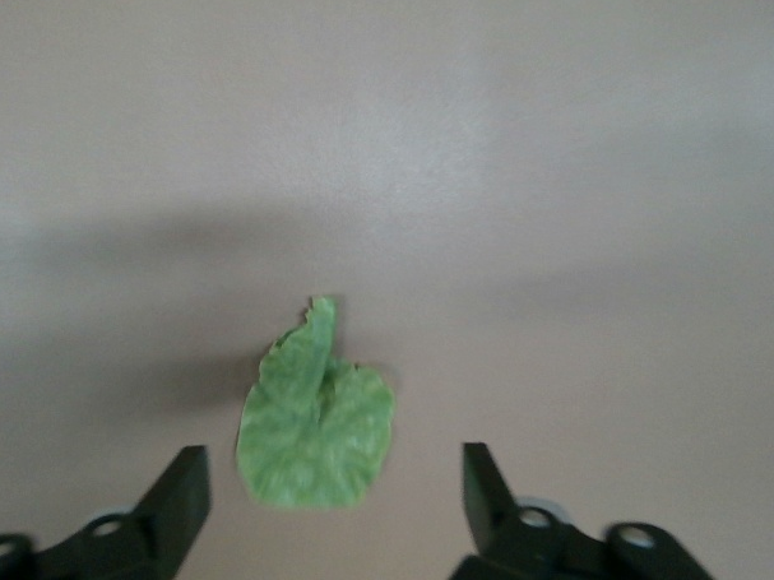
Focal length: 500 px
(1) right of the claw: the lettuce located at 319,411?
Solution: Nope.
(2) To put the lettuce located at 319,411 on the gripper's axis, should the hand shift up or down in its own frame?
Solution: Move the gripper down.
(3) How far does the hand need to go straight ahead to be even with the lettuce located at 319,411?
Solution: Roughly 0.167 m ahead of the tips.
